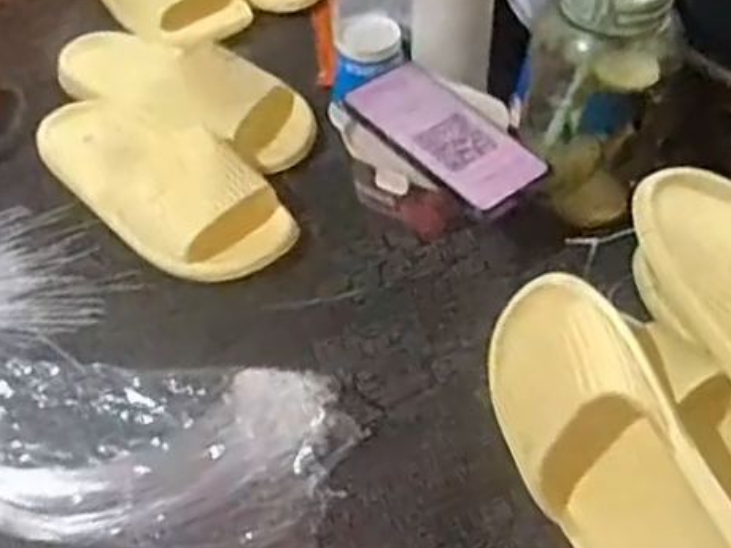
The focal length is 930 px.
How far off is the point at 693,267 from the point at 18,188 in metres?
0.53

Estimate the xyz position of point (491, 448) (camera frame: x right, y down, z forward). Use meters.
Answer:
(0.080, 0.111, 0.583)

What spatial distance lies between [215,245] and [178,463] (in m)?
0.19

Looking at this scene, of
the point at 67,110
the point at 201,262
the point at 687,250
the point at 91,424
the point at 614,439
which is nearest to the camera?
the point at 614,439

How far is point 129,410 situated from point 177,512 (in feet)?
0.32

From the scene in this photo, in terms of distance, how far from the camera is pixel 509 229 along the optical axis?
2.303 ft

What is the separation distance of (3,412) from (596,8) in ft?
1.53

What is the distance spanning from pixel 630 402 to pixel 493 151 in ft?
0.80

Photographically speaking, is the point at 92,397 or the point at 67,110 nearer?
the point at 92,397

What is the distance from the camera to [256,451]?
1.897 feet

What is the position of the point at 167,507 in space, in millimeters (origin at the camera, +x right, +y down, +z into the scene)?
(-119, 141, 558)

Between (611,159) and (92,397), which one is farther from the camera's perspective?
(611,159)

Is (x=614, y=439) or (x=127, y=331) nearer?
(x=614, y=439)

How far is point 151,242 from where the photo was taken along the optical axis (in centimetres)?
69.6

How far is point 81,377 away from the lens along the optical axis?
0.64 metres

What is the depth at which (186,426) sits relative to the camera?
0.59 metres

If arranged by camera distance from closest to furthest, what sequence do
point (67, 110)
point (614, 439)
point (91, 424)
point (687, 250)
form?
1. point (614, 439)
2. point (687, 250)
3. point (91, 424)
4. point (67, 110)

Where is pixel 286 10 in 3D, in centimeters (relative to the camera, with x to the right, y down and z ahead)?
(-7.7, -25.9, 91.8)

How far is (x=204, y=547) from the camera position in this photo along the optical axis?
0.55 m

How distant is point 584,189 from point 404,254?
0.495ft

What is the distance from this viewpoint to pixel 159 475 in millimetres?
562

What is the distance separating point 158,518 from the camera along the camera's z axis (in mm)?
557

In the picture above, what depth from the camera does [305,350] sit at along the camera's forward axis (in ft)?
2.18
